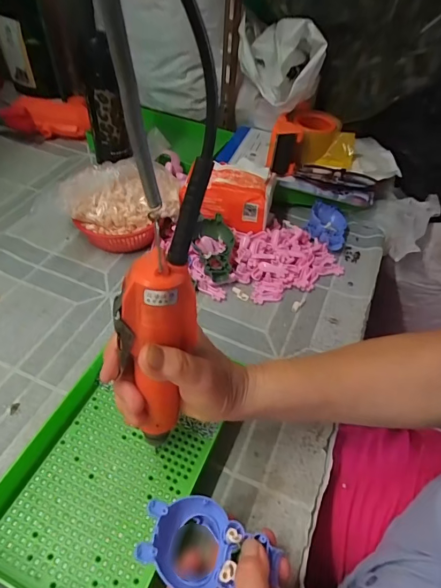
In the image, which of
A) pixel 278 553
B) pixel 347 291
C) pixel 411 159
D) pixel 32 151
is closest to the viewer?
pixel 278 553

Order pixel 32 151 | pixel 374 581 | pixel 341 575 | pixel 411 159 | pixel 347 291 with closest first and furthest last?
pixel 374 581 < pixel 341 575 < pixel 347 291 < pixel 411 159 < pixel 32 151

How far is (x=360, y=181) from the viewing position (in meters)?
0.594

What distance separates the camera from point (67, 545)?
31.5 centimetres

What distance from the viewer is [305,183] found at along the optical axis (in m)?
0.601

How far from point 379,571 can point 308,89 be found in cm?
60.3

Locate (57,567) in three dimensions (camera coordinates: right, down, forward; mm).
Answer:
(-128, 215, 304)

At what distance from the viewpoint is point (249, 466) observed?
0.372 metres

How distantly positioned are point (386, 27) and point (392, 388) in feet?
1.562

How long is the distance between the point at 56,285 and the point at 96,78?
0.300 m

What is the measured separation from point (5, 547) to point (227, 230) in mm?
417

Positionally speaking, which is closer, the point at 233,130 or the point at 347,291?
the point at 347,291

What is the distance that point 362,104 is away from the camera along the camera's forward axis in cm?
58.9

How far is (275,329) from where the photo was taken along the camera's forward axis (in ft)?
1.582

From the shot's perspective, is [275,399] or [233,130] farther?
[233,130]

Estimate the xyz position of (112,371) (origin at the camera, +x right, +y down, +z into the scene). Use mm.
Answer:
(-76, 55, 275)

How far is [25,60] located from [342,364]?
871 millimetres

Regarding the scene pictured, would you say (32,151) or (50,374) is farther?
(32,151)

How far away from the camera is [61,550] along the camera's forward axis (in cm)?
31.2

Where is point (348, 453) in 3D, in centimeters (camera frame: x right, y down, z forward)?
(13.5, 16.9, 40.9)

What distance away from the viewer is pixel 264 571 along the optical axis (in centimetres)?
26.1

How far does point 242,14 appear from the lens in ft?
2.023

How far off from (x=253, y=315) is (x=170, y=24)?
557mm
